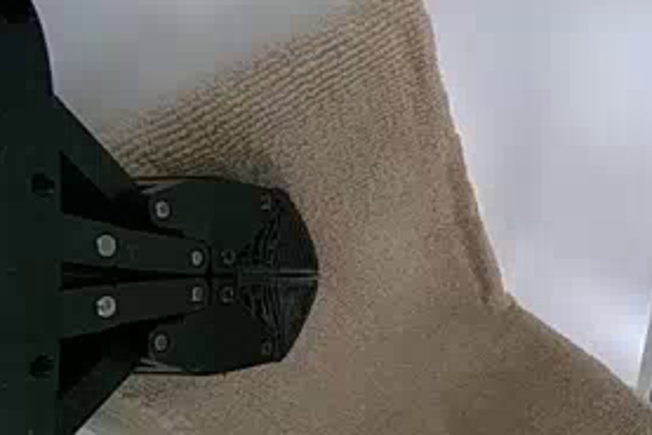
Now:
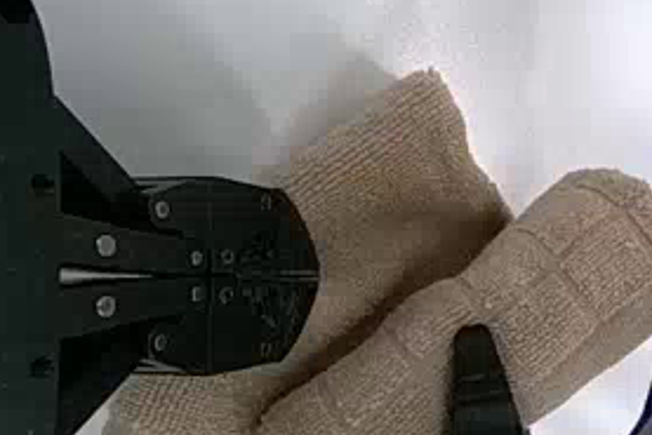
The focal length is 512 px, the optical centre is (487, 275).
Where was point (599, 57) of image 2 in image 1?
[546, 64]
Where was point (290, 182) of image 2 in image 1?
hidden
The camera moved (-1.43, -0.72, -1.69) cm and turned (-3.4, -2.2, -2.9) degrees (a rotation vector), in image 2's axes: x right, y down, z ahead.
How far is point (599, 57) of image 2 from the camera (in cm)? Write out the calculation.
In image 1: (546, 64)
Lens distortion: small
Corrected for the turn = (546, 64) rotated by (3.4, 2.2, 2.9) degrees = (580, 30)
Shift in y = 30 − 57 = -27 px
Pixels from centre = 30 − 275 = -245 px
Depth = (focal length × move down − pixels from centre × move ahead) / shift = (512 × (-0.72) − (-245) × (-1.69)) / (-27) = (-368.64 − 414.05) / (-27) = -782.69 / (-27) = 29.0 cm
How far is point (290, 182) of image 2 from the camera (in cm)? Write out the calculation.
In image 1: hidden, so can't triangulate
Depth ≈ 18.0 cm
